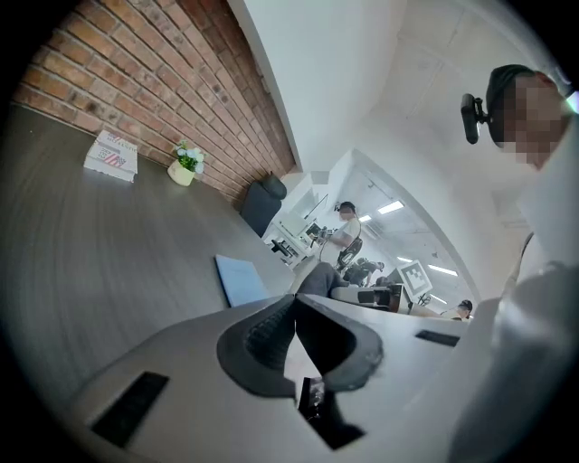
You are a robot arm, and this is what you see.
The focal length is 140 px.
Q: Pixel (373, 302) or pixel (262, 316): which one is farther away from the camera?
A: pixel (373, 302)
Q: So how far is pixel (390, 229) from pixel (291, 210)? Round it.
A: 4.2 metres
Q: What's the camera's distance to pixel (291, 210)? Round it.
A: 1.8 metres
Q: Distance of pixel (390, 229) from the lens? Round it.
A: 4.2 metres
